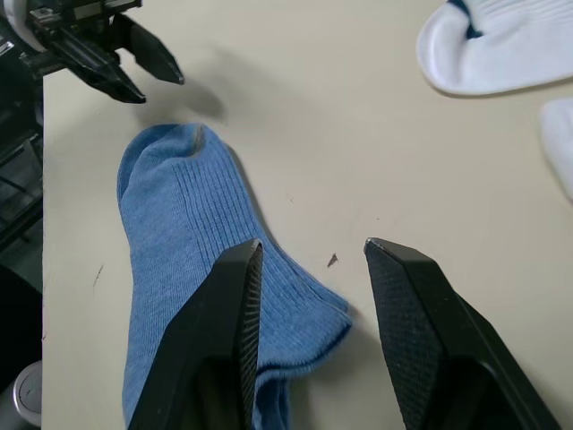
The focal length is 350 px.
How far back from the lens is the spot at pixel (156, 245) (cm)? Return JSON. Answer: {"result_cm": 19.4}
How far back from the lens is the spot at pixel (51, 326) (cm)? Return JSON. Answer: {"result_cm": 20.2}
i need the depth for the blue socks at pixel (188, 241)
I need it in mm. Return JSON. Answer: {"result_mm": 183}
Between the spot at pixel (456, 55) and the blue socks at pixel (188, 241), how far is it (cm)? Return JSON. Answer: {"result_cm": 18.6}
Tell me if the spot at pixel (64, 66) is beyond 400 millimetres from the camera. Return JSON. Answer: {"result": false}
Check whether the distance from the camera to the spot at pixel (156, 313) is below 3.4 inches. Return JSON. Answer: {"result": false}
